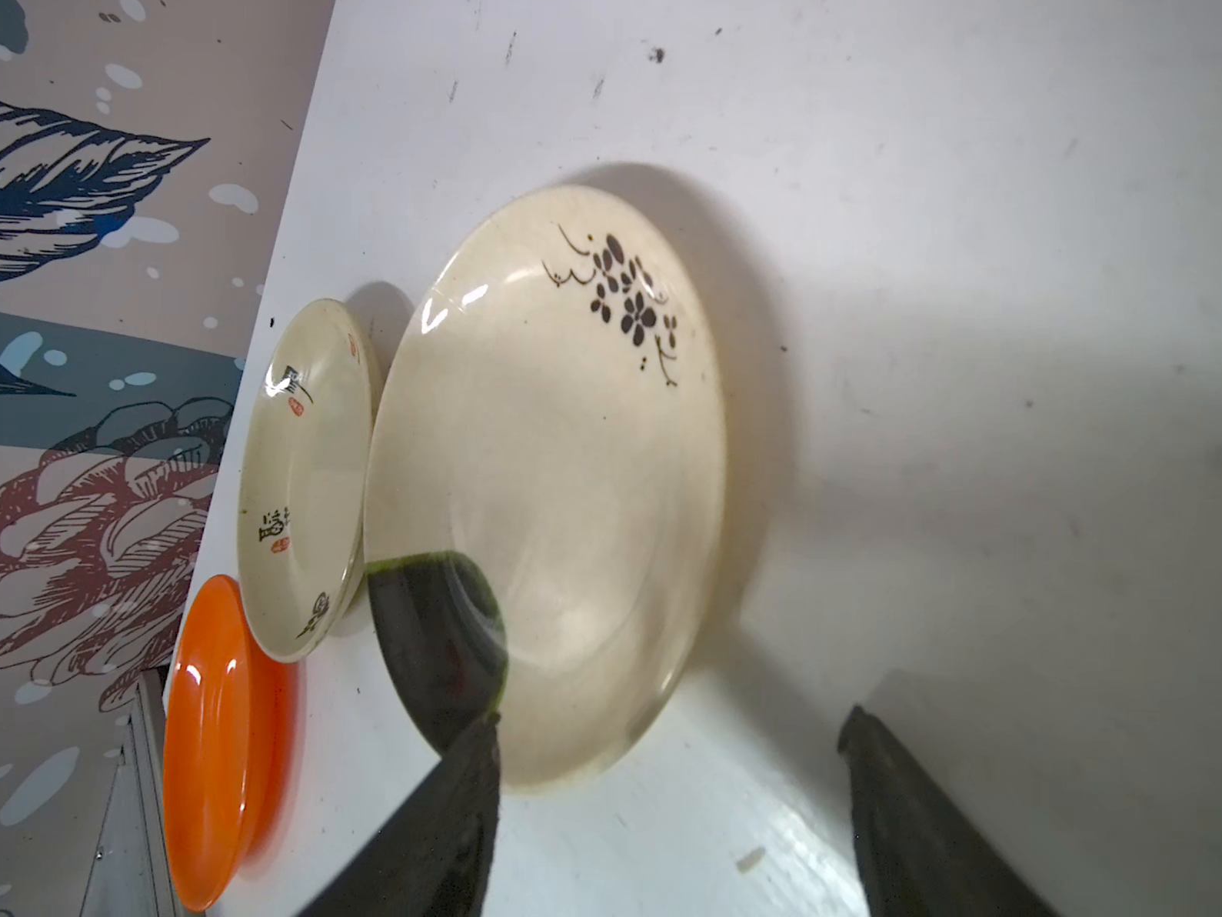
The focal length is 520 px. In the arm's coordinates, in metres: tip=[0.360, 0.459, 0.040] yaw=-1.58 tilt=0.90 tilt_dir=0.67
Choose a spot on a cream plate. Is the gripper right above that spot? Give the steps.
Cream plate: pixel (549, 466)
Going straight down, the gripper lands at: (739, 713)
Offset right in the image ~ -0.064 m
Offset up in the image ~ 0.056 m
Image right, in the arm's axes = (cos(yaw), sin(yaw)) = (cos(-1.58), sin(-1.58)) = (-0.009, -1.000)
Image up, in the arm's axes = (-sin(yaw), cos(yaw)) = (1.000, -0.009)
Move = offset right * image right + offset up * image up = -0.064 * (-0.009, -1.000) + 0.056 * (1.000, -0.009) = (0.057, 0.063) m
Target = tip + move = (0.360, 0.459) + (0.057, 0.063) = (0.417, 0.522) m
Length of the move = sqrt(0.057**2 + 0.063**2) = 0.085 m
Lined up (within 0.02 m)? 0.085 >= 0.02, so no
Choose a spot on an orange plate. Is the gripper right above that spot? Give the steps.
Orange plate: pixel (221, 780)
Going straight down, the gripper lands at: (739, 713)
Offset right in the image ~ -0.333 m
Offset up in the image ~ -0.084 m
Image right, in the arm's axes = (cos(yaw), sin(yaw)) = (cos(-1.58), sin(-1.58)) = (-0.009, -1.000)
Image up, in the arm's axes = (-sin(yaw), cos(yaw)) = (1.000, -0.009)
Move = offset right * image right + offset up * image up = -0.333 * (-0.009, -1.000) + (-0.084) * (1.000, -0.009) = (-0.081, 0.334) m
Target = tip + move = (0.360, 0.459) + (-0.081, 0.334) = (0.279, 0.793) m
Length of the move = sqrt((-0.081)**2 + 0.334**2) = 0.344 m
Lined up (within 0.02 m)? 0.344 >= 0.02, so no
